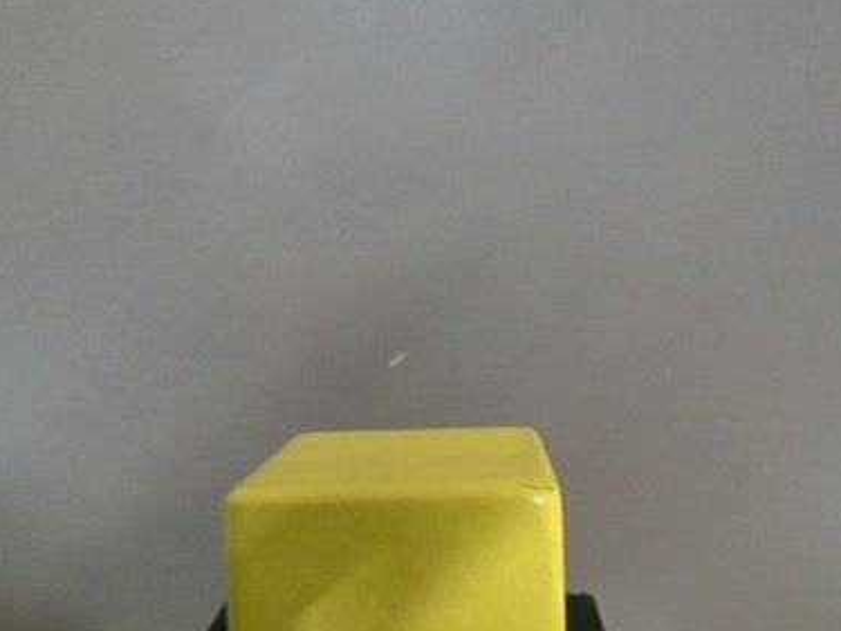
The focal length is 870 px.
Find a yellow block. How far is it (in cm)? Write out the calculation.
Position in the image: (395, 555)
Endpoints: (229, 624), (563, 614)
Size in pixels = sqrt((563 - 229)**2 + (624 - 614)**2) = 334 px
Physical size ~ 5.0 cm
Distance = focal length * physical size / size in pixels = 870 * 5.0 / 334 = 13.0 cm
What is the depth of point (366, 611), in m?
0.129
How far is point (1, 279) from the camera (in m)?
0.472
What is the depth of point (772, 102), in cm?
48.7
